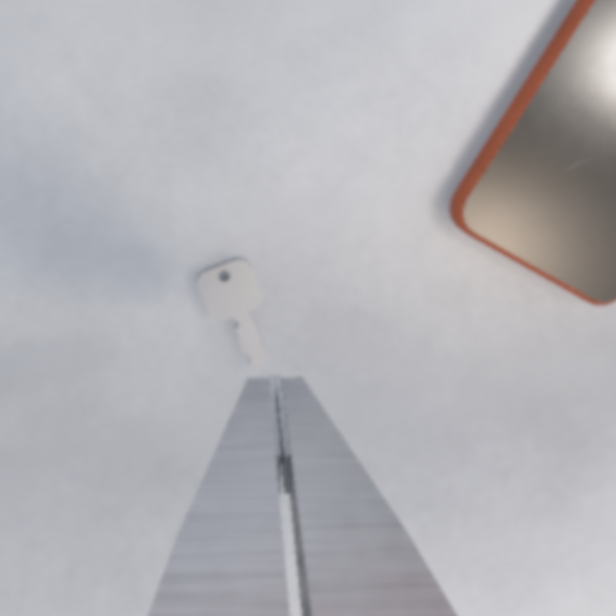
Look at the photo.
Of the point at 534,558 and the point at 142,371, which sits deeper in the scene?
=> It would be the point at 534,558.
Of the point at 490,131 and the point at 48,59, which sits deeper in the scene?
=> It would be the point at 490,131.
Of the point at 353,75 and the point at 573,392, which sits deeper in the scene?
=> It would be the point at 573,392.
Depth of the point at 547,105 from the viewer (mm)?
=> The point at 547,105 sits about 214 millimetres away.
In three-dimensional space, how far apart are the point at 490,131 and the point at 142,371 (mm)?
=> Around 143 millimetres, point to point.
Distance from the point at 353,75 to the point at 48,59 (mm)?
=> That's roughly 94 millimetres.
